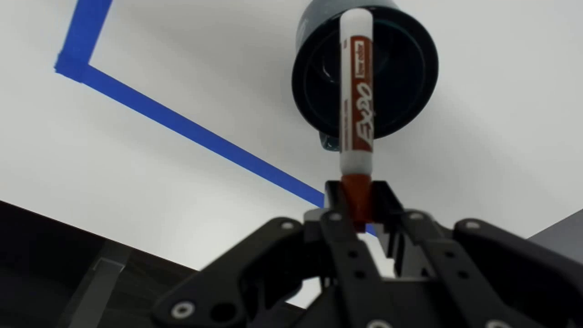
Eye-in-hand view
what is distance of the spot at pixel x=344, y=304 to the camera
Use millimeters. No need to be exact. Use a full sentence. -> The depth of the spot at pixel x=344, y=304 is 77 mm.
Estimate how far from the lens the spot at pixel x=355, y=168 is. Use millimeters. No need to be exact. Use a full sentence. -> The spot at pixel x=355, y=168 appears at a camera distance of 168 mm.
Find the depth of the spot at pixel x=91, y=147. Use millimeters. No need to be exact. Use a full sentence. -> The spot at pixel x=91, y=147 is at a depth of 387 mm.
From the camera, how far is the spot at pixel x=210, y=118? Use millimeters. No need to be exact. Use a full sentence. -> From the lens, the spot at pixel x=210, y=118 is about 364 mm away.
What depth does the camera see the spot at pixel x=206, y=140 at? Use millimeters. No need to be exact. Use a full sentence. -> The distance between the camera and the spot at pixel x=206, y=140 comes out to 384 mm.
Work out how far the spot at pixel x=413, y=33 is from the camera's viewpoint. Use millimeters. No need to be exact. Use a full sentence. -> The spot at pixel x=413, y=33 lies at roughly 227 mm from the camera.
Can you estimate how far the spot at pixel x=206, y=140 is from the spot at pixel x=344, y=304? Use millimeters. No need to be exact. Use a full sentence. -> A string stretched from the spot at pixel x=344, y=304 to the spot at pixel x=206, y=140 would measure 332 mm.
